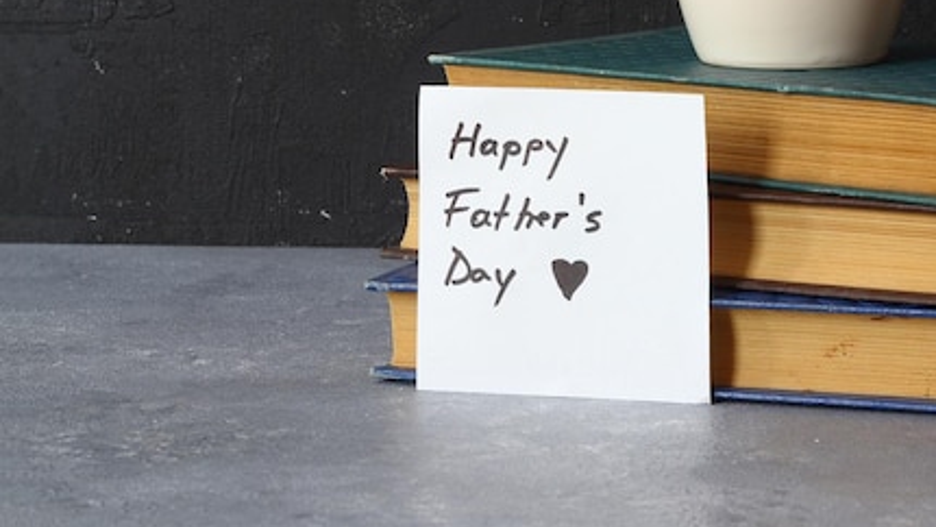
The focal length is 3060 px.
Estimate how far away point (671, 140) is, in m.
0.917
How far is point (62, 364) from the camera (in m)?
0.985
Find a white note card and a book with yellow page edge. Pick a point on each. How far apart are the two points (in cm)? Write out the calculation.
White note card: at (562, 244), depth ~ 92.4 cm
Book with yellow page edge: at (900, 114), depth ~ 90.0 cm
Gap across the image ~ 10.8 cm
Depth gap = 92.4 - 90.0 = 2.4 cm
Total distance = sqrt(gap across the image**2 + depth gap**2) = sqrt(10.8**2 + 2.4**2) = 11.1 cm
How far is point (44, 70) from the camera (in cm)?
119.9
